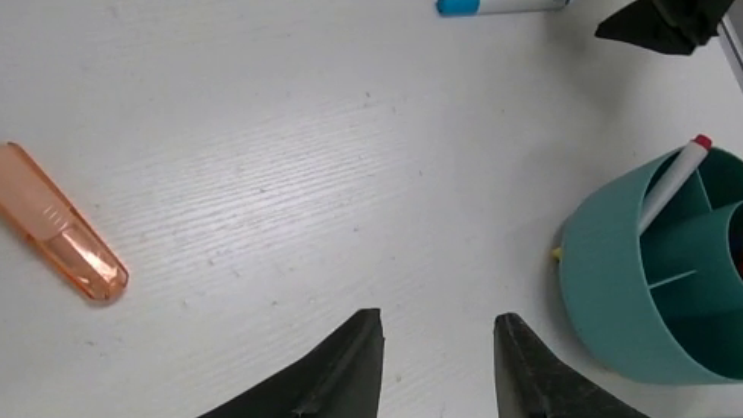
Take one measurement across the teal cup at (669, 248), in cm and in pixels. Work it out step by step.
Real size ~ 13.2 cm
Edge pixels: (647, 165), (707, 383)
Size in the image = sqrt((707 - 647)**2 + (383 - 165)**2) = 226 px
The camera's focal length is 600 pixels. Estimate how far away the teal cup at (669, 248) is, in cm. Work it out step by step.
Depth = focal length * real size / size in the image = 600 * 13.2 / 226 = 35.0 cm
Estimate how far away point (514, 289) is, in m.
0.40
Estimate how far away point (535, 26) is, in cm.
46.3
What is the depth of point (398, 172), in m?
0.38
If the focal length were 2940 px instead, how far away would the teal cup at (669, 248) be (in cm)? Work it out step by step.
Depth = focal length * real size / size in the image = 2940 * 13.2 / 226 = 171.7 cm
